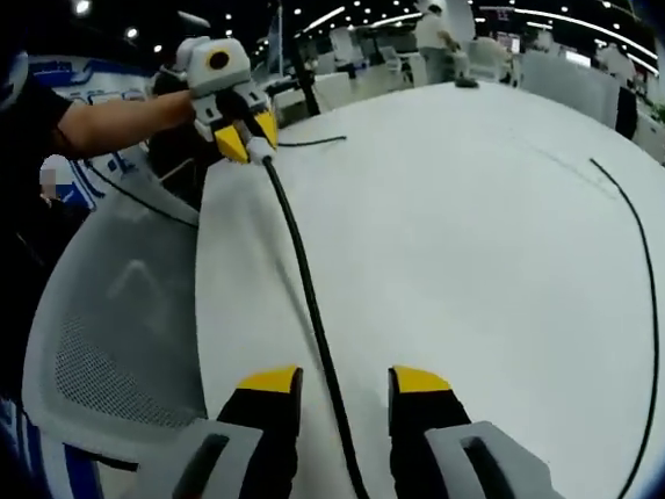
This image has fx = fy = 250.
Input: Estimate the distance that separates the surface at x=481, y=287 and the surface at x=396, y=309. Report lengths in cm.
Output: Around 7.5cm.
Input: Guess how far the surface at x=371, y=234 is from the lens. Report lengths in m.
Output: Looks like 0.254m.
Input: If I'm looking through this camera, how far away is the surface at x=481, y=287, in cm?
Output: Close to 17.6cm.
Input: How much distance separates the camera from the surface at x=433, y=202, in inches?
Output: Around 10.4in.
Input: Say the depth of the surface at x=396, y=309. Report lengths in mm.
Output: Its depth is about 188mm.
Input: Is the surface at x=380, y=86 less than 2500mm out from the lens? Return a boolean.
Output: false
